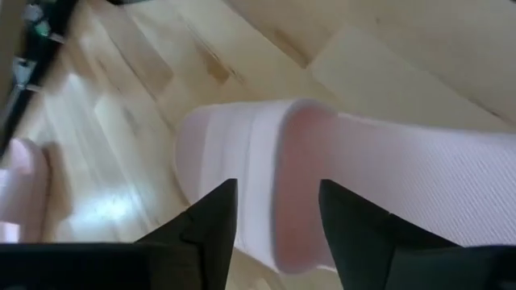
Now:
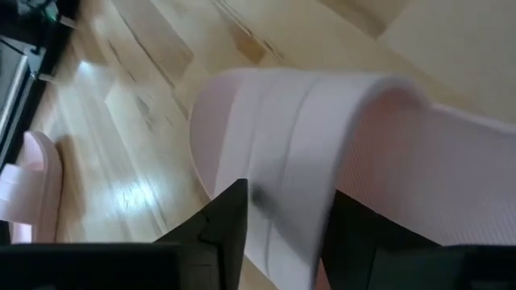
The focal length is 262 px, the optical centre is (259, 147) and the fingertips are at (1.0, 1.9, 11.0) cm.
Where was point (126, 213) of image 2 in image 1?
[114, 213]
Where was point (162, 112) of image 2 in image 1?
[146, 121]
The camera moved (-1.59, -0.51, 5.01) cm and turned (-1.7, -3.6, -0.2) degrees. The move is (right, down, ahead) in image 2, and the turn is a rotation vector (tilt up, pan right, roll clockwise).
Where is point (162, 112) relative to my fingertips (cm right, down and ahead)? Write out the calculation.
Match in image 1: (146, 121)
Lens distortion: small
Corrected for the turn = (146, 121) rotated by (1.7, 3.6, 0.2) degrees = (165, 114)
Disparity in x = 165 - 162 = 3 px, too small to triangulate
Depth by eye: about 25.2 cm
Right of the camera = (x - centre x) * depth / focal length = (162 - 259) * 25.2 / 262 = -9.3 cm
Down from the camera = (y - centre y) * depth / focal length = (112 - 147) * 25.2 / 262 = -3.4 cm
From the fingertips = (right, down, depth) - fingertips = (-9.3, -3.4, 25.2) - (1.0, 1.9, 11.0) = (-10.3, -5.3, 14.2) cm
Between the fingers? no
